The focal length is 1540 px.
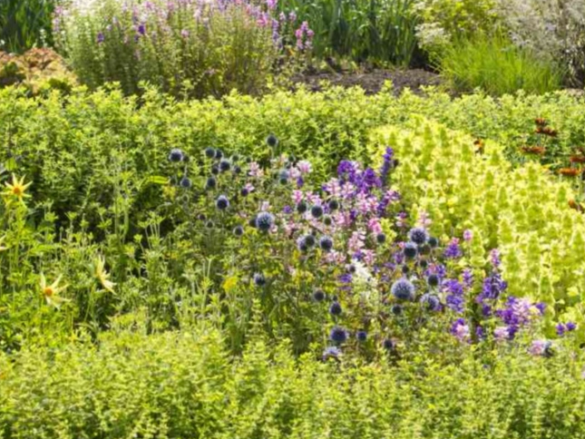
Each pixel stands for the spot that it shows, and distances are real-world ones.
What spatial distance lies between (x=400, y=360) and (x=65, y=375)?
3.03ft

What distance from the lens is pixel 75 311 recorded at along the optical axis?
4953 millimetres

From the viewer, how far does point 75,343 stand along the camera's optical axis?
4.21 m

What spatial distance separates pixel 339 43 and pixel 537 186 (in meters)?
4.55

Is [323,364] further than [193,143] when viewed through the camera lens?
No

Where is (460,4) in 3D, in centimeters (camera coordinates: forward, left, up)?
(957, -105, 135)

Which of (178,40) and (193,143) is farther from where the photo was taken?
(178,40)

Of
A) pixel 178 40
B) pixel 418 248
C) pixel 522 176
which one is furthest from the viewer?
pixel 178 40

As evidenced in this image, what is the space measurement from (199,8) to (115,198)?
3202mm

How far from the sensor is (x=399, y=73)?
9351mm

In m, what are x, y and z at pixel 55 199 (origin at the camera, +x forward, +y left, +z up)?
(5.91, 0.89, 0.08)

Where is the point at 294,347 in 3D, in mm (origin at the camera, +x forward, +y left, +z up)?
(4477, -6, -370)

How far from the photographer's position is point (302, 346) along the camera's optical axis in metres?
4.47

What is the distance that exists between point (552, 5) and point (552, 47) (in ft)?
1.04

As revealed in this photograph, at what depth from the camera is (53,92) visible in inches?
254

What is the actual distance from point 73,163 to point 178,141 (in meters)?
0.40

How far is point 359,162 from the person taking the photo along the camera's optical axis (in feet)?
19.9

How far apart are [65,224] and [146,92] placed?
5.39 feet

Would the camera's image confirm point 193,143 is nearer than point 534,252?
No

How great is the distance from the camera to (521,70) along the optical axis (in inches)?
333

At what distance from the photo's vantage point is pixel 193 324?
467 centimetres

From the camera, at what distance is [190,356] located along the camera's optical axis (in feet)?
12.0

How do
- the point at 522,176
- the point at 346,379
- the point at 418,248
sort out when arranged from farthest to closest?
the point at 522,176 → the point at 418,248 → the point at 346,379
